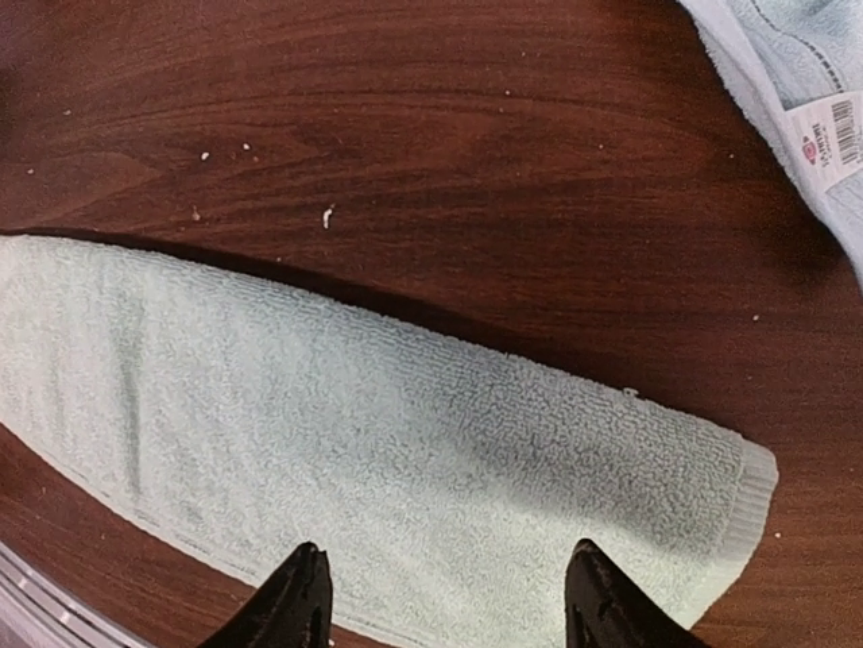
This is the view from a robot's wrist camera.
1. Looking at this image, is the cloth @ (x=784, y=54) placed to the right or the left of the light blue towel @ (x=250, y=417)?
right
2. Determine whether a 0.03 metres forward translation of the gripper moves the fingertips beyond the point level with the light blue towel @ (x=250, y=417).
No.
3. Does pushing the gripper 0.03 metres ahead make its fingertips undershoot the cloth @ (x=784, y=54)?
Yes.
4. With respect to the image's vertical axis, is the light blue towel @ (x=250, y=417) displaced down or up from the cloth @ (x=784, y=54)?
down
